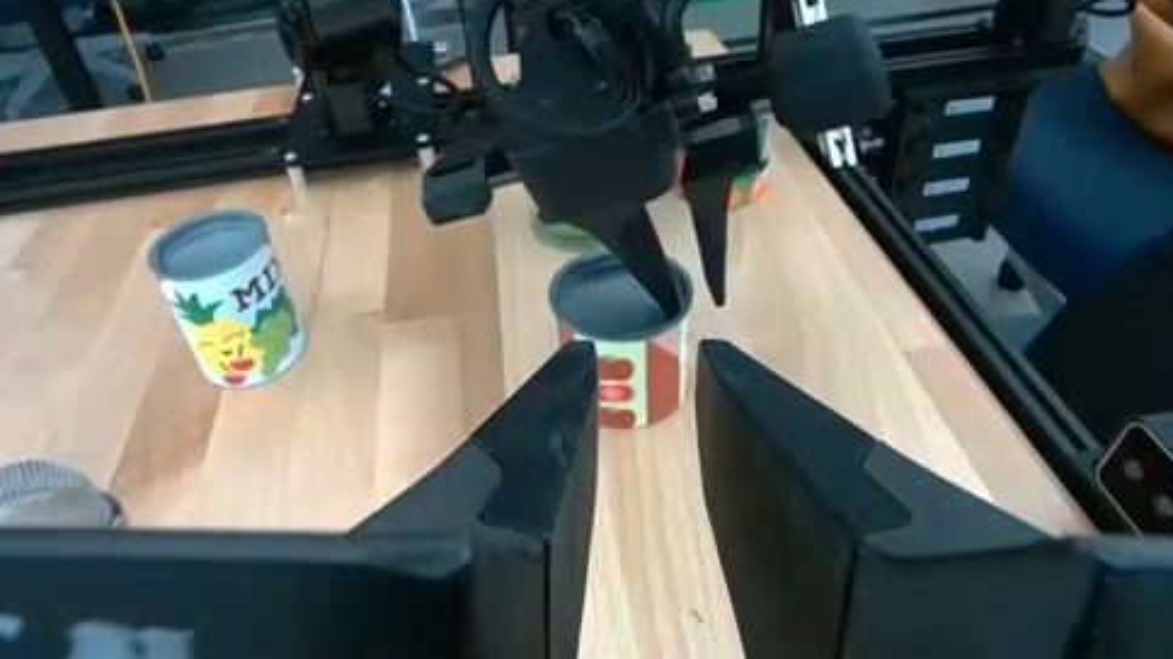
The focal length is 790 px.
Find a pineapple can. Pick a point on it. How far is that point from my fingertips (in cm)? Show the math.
Where the fingertips would meet: at (642, 369), depth ≈ 11.0 cm
Pineapple can: at (214, 265), depth ≈ 42.4 cm
Ahead = object depth - fingertip depth = 42.4 - 11.0 = 31.4 cm
Right of the fingertips ≈ -20.3 cm
Down from the fingertips ≈ -0.1 cm
Straight-line distance = sqrt(ahead^2 + right^2 + down^2) = sqrt(31.4^2 + (-20.3)^2 + (-0.1)^2) = 37.4 cm
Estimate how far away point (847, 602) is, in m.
0.060
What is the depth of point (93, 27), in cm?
262.0
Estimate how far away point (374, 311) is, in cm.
51.1
